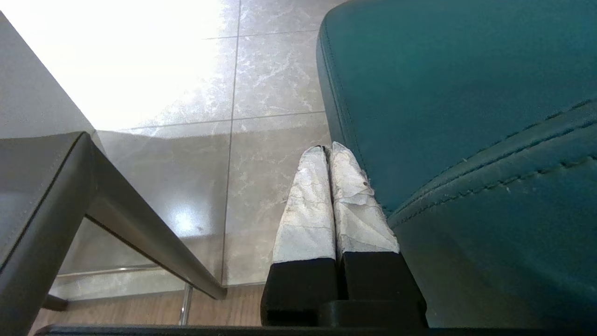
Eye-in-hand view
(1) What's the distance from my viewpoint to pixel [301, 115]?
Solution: 1.061 m
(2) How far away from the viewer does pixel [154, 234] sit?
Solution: 0.376 m
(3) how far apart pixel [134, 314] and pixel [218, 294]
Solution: 0.215 m
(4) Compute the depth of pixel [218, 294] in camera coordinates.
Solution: 0.669 m
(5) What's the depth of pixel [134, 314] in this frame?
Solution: 0.699 m
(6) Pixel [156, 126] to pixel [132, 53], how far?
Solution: 0.477 m
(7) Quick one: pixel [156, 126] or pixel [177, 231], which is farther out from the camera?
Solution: pixel [156, 126]
